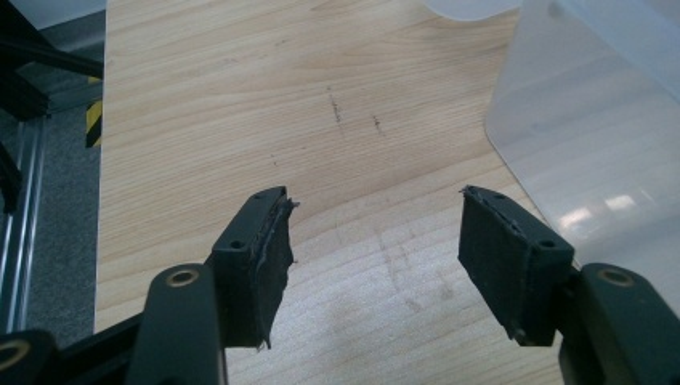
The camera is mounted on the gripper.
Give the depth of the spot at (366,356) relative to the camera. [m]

About 0.149 m

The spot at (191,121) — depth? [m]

About 0.223 m

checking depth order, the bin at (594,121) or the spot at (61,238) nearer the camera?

The bin at (594,121)

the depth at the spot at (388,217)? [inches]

About 7.0 in

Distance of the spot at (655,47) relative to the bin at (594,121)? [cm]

About 3.4 cm

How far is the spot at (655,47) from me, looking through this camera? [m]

About 0.087 m

